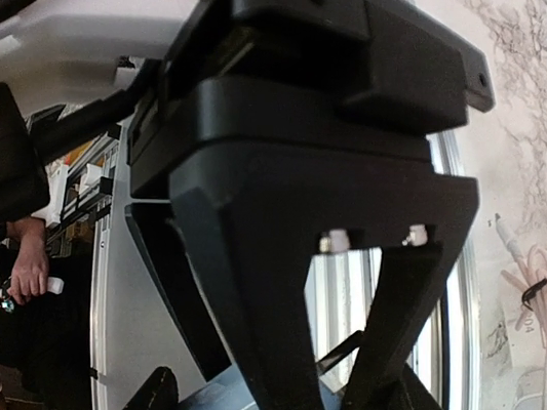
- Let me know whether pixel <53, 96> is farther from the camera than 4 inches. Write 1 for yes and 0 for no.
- 0
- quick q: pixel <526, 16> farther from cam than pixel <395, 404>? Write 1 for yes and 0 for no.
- 1
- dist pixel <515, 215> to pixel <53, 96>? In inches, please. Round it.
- Roughly 9 inches.
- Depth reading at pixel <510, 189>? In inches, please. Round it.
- Approximately 7 inches.
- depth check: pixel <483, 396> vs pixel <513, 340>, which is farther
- My answer is pixel <483, 396>.
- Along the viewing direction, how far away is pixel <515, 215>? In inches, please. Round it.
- 7 inches or so.
